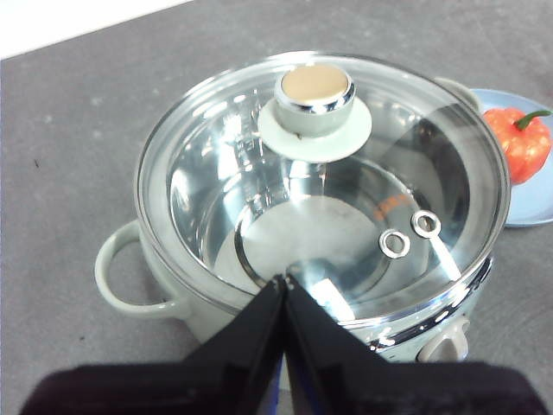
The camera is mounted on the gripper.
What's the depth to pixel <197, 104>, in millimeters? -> It's about 311 millimeters away.
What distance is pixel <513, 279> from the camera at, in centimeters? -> Roughly 35.4 centimeters.
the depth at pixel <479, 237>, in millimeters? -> Its depth is about 227 millimeters.
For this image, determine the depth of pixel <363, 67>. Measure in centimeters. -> The depth is 32.6 centimeters.
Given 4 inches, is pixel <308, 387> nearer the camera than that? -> yes
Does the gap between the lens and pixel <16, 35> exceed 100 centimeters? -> no
